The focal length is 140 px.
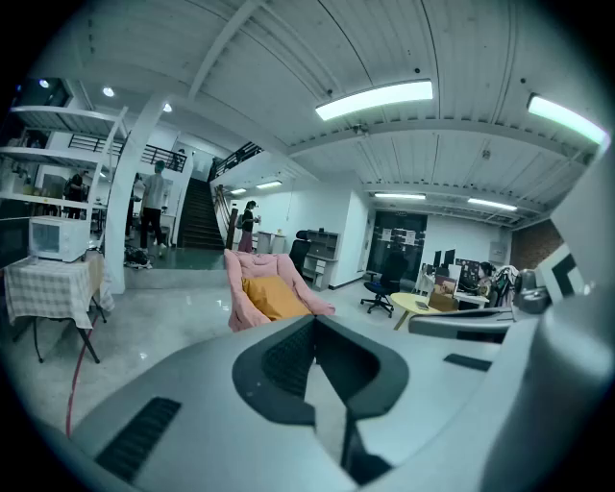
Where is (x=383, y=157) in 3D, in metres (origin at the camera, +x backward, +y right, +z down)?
(-2.344, 1.418, -1.668)

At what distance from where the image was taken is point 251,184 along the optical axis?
4.949 meters

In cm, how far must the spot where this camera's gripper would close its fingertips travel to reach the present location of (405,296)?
135.8

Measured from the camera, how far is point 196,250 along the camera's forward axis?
305.7 cm

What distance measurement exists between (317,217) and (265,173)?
216.6 centimetres

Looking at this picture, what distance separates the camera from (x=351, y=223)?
11.116ft

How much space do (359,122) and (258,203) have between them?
170.07 inches

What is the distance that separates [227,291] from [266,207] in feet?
11.312

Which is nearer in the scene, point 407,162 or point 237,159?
point 407,162

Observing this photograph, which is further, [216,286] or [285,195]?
[285,195]

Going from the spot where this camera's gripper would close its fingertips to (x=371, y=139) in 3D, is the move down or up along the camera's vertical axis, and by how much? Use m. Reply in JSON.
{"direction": "up", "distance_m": 1.780}

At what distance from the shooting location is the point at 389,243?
4.819 meters

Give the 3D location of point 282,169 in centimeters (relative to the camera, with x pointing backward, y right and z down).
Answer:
(-369.7, -72.2, -206.2)

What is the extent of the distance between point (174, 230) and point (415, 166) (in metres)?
5.435

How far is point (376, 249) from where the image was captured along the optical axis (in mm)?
5070

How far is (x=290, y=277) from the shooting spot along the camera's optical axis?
1.232 metres

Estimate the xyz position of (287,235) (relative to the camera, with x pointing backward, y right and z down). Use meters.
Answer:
(-4.119, -0.616, -0.249)

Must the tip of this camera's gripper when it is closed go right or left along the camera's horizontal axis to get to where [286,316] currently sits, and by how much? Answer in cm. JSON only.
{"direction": "left", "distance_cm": 14.2}

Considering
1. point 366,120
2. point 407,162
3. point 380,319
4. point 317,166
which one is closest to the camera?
point 366,120

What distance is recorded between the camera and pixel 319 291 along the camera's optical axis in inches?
117.42

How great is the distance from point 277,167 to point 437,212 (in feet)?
16.242

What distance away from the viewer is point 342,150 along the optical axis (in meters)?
2.467

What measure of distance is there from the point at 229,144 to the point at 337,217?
20.256 feet

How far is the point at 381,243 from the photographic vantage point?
4981 mm

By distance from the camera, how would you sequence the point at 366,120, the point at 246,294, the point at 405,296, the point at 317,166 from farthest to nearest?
the point at 317,166 → the point at 366,120 → the point at 405,296 → the point at 246,294

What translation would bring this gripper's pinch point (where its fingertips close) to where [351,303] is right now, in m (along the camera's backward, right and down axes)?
(-2.466, 0.782, 1.055)
